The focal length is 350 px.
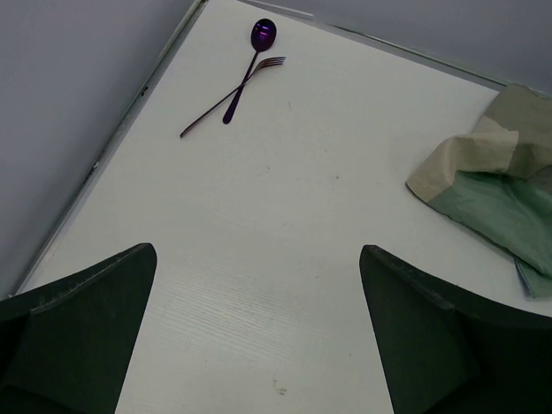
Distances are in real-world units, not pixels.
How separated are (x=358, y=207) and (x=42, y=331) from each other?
1.357ft

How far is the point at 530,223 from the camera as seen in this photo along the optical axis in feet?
1.571

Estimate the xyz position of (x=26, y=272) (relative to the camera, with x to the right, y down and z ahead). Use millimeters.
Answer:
(-280, 74, 380)

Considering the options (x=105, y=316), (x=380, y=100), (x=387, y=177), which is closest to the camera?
(x=105, y=316)

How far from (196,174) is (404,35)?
451 millimetres

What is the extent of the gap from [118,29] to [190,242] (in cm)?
28.5

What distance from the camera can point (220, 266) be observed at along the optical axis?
397mm

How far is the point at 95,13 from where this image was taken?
38.3 centimetres

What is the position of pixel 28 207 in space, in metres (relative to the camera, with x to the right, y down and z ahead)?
(-0.276, 0.000, 0.377)

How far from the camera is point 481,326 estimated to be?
0.211ft

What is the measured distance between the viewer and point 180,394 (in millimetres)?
339

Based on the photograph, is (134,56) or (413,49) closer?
(134,56)

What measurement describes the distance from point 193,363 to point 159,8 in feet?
1.610

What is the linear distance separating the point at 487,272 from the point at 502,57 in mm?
391

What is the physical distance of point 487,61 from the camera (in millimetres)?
608

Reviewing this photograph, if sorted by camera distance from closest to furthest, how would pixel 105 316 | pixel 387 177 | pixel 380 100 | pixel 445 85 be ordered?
pixel 105 316
pixel 387 177
pixel 380 100
pixel 445 85

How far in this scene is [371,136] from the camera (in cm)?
50.9

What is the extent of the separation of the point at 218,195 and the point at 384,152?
0.247 meters

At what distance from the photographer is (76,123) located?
41.0cm

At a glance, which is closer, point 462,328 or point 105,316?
point 462,328

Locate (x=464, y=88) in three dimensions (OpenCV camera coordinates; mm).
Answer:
(318, -199, 583)

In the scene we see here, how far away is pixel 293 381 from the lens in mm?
357

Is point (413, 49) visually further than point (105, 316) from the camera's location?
Yes
